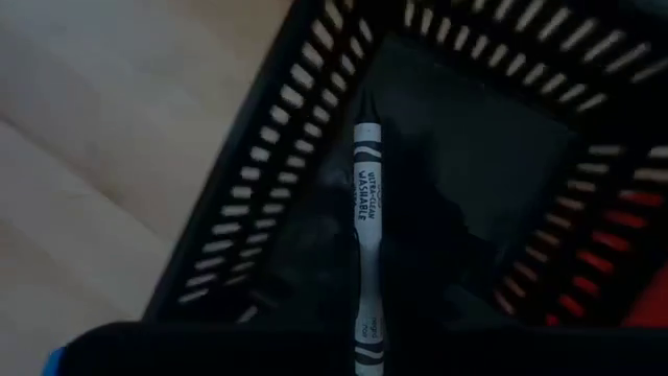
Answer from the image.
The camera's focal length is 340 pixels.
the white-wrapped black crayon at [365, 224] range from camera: 102 millimeters
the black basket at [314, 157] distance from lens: 140 millimeters
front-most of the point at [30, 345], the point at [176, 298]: the point at [176, 298]
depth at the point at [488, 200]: 131 millimeters
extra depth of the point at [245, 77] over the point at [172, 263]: 45 millimeters
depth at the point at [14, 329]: 184 millimeters
